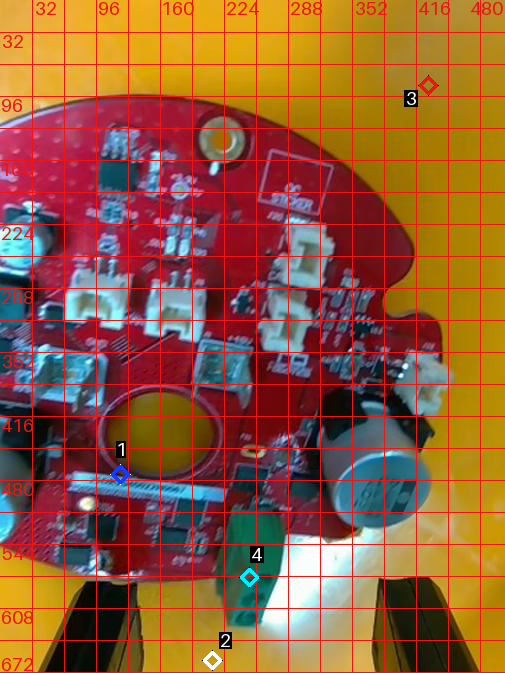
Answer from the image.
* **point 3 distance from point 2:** 12.7 cm
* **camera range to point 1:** 9.7 cm
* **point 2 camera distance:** 12.0 cm
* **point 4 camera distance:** 9.2 cm
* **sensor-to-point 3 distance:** 8.9 cm
